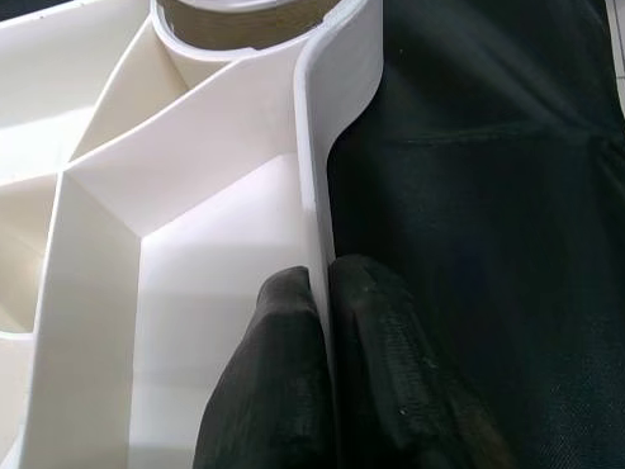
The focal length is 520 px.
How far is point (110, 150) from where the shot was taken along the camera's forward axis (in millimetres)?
123

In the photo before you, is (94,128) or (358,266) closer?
(358,266)

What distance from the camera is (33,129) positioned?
7.15 inches

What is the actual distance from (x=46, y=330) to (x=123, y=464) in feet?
0.125

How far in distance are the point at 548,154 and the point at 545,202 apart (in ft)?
0.044

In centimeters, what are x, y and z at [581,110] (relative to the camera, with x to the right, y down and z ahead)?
(6.8, -3.1, 13.6)

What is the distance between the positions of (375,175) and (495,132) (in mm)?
32

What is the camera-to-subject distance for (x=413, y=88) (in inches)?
5.83

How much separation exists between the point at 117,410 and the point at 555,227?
4.38 inches

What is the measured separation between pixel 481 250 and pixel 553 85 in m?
0.054

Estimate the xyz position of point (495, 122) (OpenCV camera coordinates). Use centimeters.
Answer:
(4.7, -2.9, 13.7)

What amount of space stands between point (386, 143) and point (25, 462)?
0.110 metres

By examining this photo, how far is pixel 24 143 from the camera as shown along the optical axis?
180 mm

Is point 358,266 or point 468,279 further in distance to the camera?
point 468,279

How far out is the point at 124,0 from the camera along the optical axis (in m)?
0.148

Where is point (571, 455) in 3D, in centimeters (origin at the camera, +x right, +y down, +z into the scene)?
(4.8, 4.1, 9.8)

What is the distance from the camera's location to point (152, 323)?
0.136 m

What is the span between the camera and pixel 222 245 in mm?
139

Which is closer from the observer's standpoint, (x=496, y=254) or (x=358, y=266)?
(x=358, y=266)

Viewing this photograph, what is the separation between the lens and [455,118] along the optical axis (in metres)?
0.140

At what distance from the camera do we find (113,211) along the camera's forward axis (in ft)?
0.459
